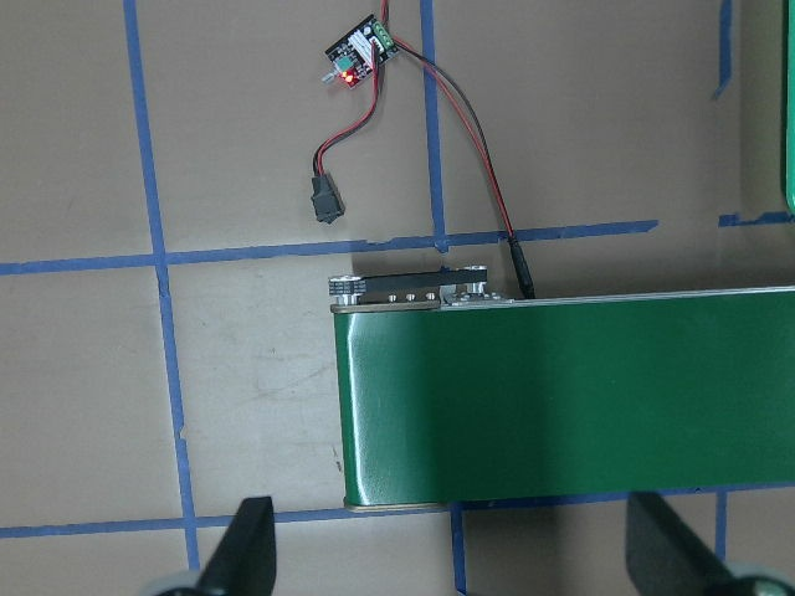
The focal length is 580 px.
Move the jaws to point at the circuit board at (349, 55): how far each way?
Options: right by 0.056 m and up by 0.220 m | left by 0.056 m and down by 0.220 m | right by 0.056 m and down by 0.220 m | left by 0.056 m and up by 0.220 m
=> left by 0.056 m and up by 0.220 m
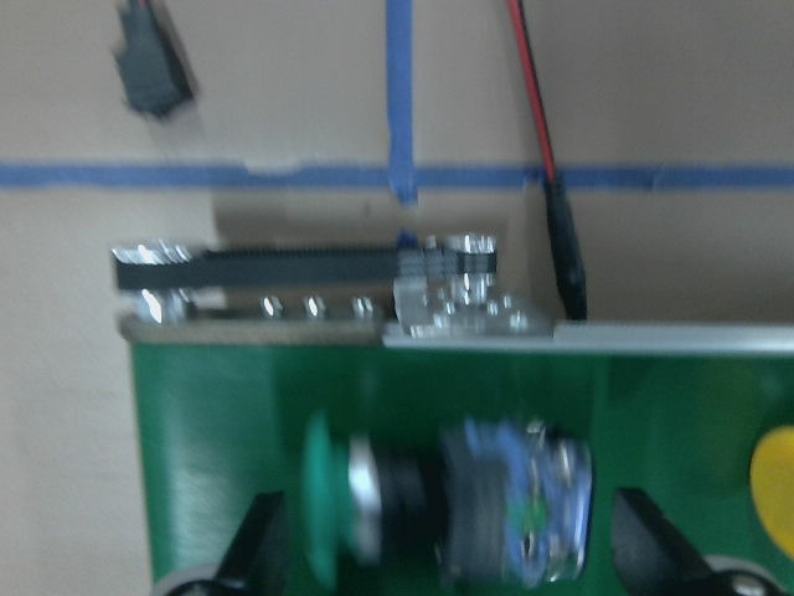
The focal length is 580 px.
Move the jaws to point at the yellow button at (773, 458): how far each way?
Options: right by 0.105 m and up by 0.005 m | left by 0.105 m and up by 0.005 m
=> right by 0.105 m and up by 0.005 m
